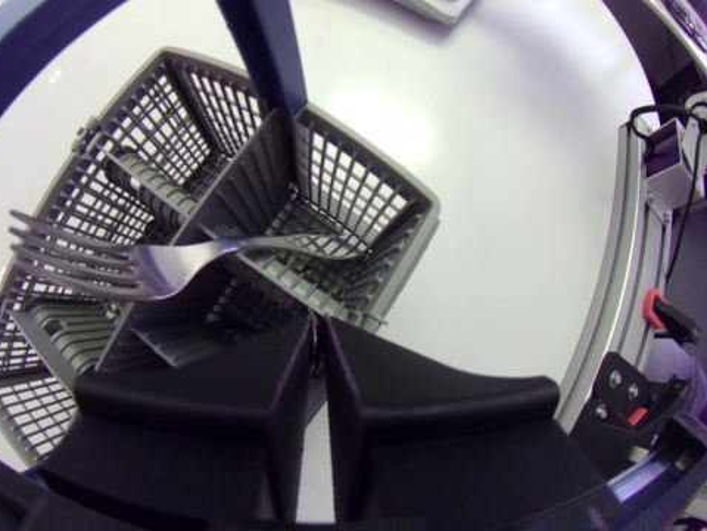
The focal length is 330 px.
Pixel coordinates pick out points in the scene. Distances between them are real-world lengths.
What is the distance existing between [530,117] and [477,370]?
23.7cm

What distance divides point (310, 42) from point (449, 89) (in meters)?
0.134

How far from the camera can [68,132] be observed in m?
0.215

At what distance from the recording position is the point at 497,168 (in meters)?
0.258

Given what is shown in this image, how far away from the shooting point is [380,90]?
253 millimetres

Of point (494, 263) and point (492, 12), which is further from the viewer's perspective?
point (492, 12)

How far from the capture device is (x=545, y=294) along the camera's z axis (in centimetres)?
25.1

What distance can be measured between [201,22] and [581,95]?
0.428 metres

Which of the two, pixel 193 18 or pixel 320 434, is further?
pixel 193 18

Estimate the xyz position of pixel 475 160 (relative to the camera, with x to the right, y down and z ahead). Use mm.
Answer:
(103, -85, 256)

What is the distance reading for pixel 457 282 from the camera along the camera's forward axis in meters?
0.242

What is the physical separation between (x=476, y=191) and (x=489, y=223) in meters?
0.028

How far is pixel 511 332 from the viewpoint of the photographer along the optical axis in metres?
0.244

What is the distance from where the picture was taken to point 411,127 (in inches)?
9.93

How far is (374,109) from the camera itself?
0.250 m

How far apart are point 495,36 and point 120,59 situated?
1.325 ft

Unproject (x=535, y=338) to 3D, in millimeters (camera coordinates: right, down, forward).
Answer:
(153, 63, 246)

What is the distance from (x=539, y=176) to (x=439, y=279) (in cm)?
14.1

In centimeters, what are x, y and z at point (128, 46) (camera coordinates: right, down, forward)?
(-22.8, -22.5, 23.1)

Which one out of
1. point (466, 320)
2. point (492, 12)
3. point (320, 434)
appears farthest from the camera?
point (492, 12)

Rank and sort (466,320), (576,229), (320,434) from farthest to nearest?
(576,229), (466,320), (320,434)

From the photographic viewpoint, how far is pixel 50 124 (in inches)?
8.38
